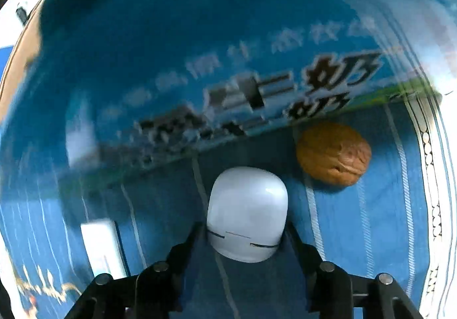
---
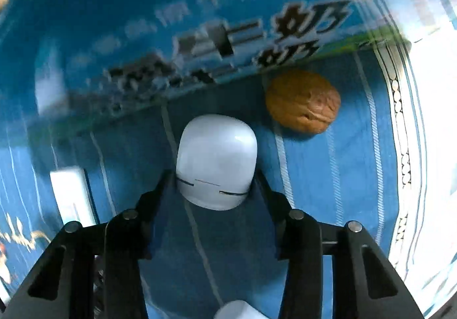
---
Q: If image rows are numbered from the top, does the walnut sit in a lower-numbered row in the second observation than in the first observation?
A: yes
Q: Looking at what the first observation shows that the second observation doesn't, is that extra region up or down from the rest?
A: up
